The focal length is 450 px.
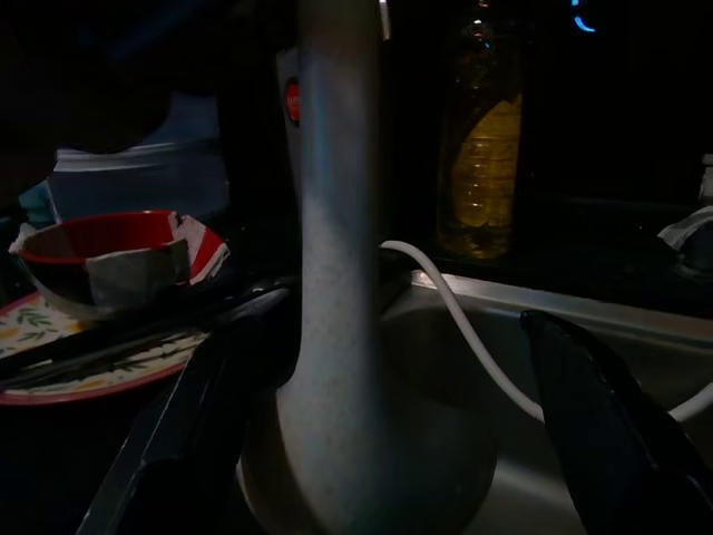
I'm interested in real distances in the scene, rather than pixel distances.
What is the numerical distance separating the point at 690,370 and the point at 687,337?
1.05 inches

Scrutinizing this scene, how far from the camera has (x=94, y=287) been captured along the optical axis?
1.019ft

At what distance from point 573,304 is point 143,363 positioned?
1.157 feet

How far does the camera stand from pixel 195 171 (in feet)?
1.915

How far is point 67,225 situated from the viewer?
15.11 inches

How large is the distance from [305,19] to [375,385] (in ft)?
0.199

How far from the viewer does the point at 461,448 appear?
0.335 feet

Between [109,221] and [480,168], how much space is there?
354mm

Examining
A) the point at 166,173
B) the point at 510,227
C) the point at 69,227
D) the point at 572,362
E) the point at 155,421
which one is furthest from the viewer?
the point at 166,173

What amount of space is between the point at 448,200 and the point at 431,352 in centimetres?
16.2

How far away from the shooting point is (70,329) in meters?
0.353

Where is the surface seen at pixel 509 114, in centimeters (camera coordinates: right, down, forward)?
(14.3, -13.3, 41.2)

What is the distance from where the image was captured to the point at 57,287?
31.7cm

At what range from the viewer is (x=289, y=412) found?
3.09 inches

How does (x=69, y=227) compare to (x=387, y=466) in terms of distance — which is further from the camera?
(x=69, y=227)

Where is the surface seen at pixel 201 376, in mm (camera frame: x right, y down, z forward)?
(-24, 19, 71)

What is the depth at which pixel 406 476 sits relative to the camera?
0.262 feet

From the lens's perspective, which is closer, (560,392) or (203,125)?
(560,392)

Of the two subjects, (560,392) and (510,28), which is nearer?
(560,392)

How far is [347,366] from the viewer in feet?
0.253

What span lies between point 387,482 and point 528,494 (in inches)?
16.52

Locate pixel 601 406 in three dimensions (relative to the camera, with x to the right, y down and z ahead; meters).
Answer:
(0.042, 0.025, 0.075)

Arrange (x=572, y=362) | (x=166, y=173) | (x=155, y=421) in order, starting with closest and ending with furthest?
1. (x=155, y=421)
2. (x=572, y=362)
3. (x=166, y=173)
